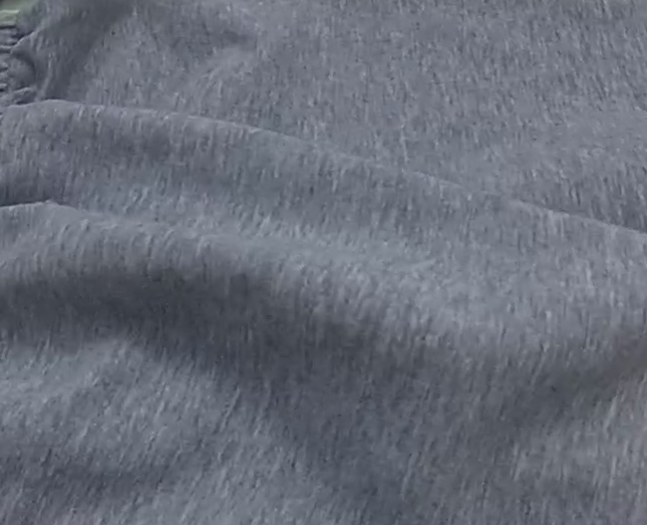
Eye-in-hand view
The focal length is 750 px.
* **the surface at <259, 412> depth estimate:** 17.0 centimeters
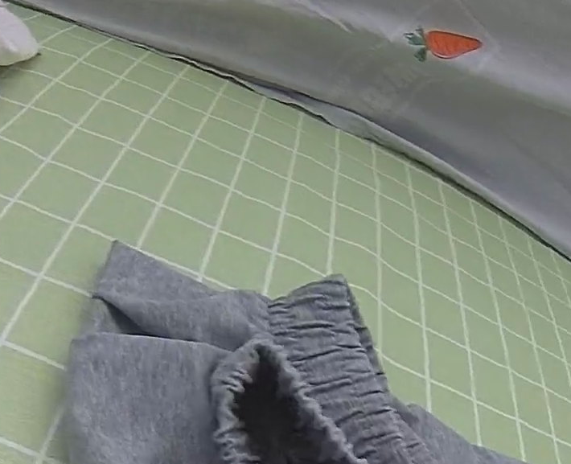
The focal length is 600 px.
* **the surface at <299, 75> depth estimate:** 56.4 centimeters
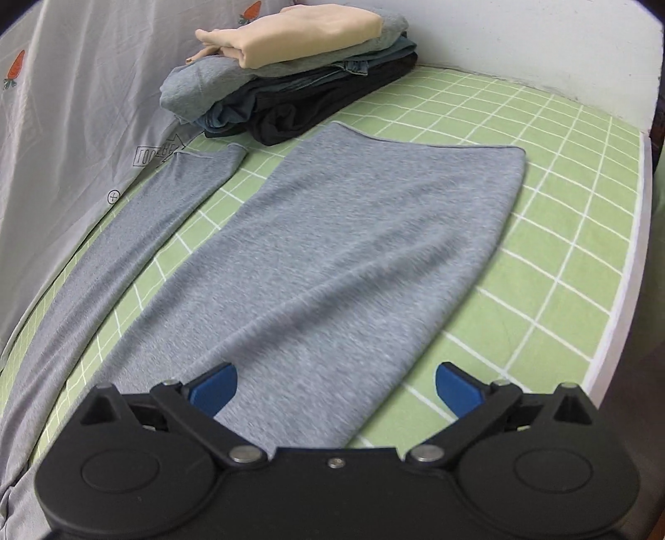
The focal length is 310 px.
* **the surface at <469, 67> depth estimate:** 37.9 centimeters
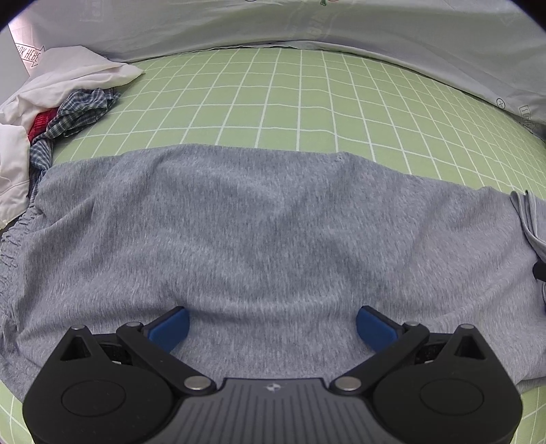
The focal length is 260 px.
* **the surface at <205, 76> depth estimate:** 30.0 centimeters
